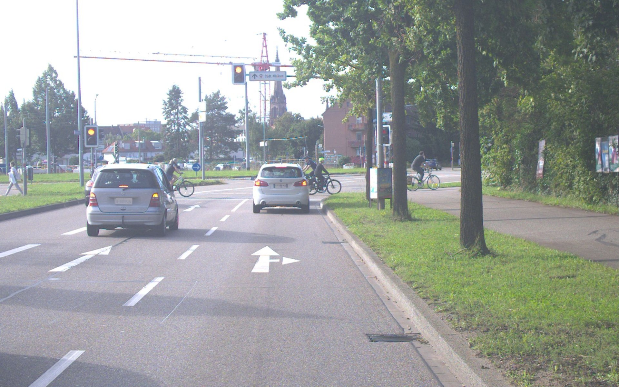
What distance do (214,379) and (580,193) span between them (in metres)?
23.5

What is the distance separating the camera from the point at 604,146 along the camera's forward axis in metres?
28.1

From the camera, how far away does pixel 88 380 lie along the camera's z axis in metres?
8.05

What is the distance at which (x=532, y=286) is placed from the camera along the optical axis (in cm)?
1308

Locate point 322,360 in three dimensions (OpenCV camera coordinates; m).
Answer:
(0.12, 1.37, 8.92)

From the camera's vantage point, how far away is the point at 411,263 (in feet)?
50.5

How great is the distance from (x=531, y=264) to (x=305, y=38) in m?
20.3

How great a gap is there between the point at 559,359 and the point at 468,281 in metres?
5.74

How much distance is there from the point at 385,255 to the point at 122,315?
22.1 ft

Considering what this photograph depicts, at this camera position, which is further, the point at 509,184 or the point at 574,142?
the point at 509,184

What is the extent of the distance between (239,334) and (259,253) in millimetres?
9412

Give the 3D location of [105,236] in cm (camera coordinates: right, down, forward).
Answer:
(-427, 98, 2332)

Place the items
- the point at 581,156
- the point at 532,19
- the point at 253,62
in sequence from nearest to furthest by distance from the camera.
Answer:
the point at 532,19, the point at 581,156, the point at 253,62

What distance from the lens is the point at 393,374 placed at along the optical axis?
27.5 feet

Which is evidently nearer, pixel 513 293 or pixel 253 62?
pixel 513 293

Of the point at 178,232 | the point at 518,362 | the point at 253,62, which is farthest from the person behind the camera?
the point at 253,62

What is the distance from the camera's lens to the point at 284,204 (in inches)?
1345

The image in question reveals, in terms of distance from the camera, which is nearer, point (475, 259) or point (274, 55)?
point (475, 259)

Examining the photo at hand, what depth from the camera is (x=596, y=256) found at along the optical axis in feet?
54.7

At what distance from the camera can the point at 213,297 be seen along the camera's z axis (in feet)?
43.2

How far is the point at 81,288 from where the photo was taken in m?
14.1

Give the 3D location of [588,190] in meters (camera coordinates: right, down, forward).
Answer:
(7.30, 0.02, 28.64)

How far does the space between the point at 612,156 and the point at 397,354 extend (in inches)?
758
